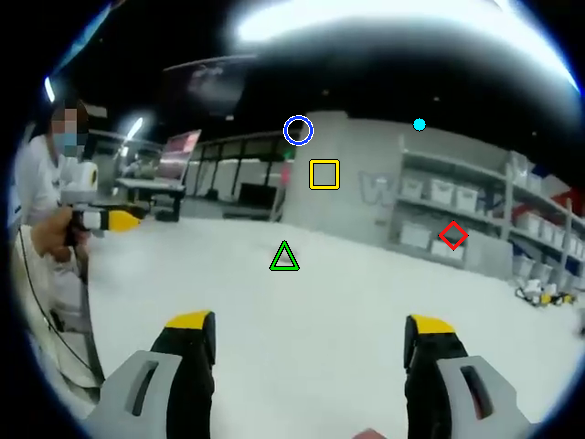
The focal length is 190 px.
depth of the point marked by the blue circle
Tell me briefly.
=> 3.68 m from the camera.
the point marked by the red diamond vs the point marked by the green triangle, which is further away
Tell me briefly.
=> It would be the point marked by the red diamond.
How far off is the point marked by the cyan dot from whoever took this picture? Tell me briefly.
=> I'd estimate 2.50 m.
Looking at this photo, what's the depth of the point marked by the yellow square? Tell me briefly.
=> About 3.03 m.
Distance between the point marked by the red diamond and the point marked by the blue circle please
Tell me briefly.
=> Straight line: 3.50 m.
